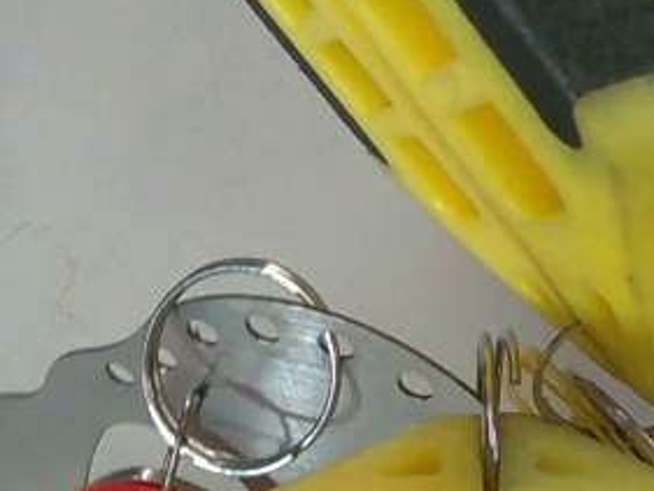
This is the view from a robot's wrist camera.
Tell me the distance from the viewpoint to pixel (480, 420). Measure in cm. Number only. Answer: 8.8
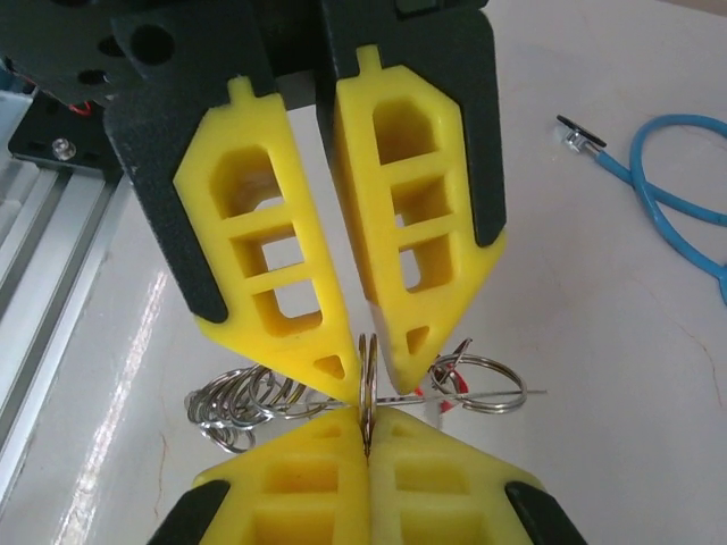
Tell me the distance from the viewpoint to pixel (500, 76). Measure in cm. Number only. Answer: 39.3
